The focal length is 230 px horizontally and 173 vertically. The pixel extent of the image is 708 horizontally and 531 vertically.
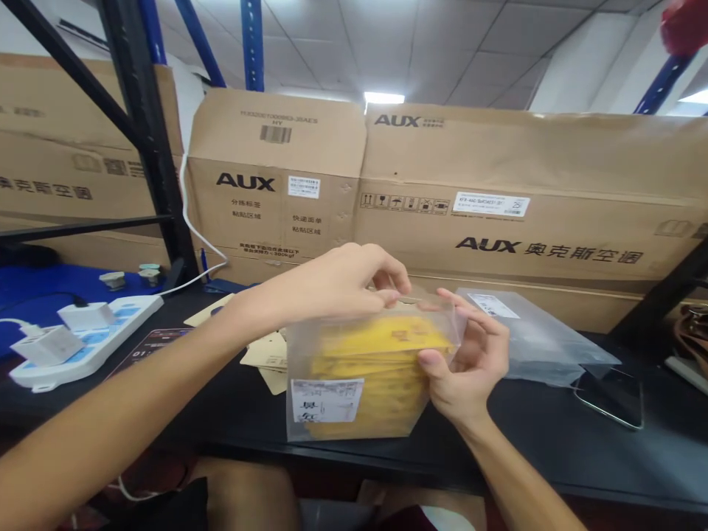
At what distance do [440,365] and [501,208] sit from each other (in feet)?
1.449

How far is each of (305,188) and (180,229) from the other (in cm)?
33.1

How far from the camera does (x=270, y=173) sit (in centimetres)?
48.2

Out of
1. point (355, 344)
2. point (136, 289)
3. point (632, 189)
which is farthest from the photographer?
point (136, 289)

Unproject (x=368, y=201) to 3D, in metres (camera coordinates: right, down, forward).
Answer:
(0.031, -0.178, 0.489)

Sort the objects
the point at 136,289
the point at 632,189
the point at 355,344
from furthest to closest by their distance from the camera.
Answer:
1. the point at 136,289
2. the point at 632,189
3. the point at 355,344

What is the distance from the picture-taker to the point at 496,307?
45.5 cm

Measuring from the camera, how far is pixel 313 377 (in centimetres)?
19.5

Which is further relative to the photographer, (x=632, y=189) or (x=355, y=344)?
(x=632, y=189)

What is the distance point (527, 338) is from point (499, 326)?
32.4cm

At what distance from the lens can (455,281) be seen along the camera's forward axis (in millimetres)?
530

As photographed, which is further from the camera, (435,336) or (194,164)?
(194,164)

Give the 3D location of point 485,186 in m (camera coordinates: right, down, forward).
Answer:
(0.259, -0.205, 0.451)

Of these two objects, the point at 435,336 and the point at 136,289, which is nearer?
the point at 435,336

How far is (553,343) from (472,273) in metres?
0.216

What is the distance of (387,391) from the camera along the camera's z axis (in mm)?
234

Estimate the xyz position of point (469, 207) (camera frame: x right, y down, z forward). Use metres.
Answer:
(0.235, -0.156, 0.465)

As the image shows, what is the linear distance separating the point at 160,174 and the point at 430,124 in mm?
546

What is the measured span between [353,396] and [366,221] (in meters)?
0.412

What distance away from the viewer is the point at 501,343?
0.202 meters

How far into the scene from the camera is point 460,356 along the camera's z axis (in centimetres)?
24.3

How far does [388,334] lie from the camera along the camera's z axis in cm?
21.1

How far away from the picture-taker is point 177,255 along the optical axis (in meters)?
0.593
